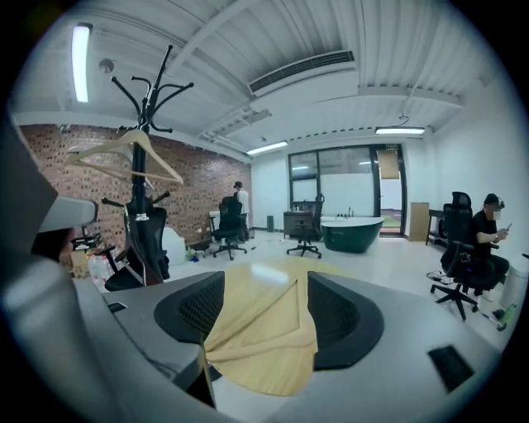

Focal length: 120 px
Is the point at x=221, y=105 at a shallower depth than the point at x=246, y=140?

yes

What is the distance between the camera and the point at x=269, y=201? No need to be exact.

roughly 5.9m

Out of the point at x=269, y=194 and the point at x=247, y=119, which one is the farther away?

the point at x=269, y=194

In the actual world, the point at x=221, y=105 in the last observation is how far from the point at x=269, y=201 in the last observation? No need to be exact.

roughly 4.3m

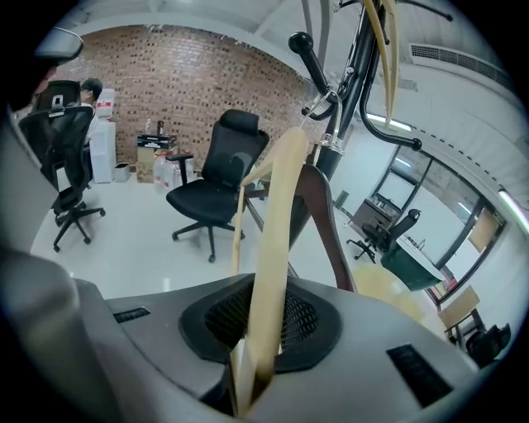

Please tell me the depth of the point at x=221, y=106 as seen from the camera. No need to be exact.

roughly 2.2m

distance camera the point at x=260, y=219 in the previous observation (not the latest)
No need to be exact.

roughly 6.2m

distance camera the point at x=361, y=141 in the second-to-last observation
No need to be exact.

roughly 3.7m

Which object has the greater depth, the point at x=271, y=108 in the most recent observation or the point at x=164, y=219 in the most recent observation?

the point at x=271, y=108 in the most recent observation

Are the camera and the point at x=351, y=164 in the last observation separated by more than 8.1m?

no

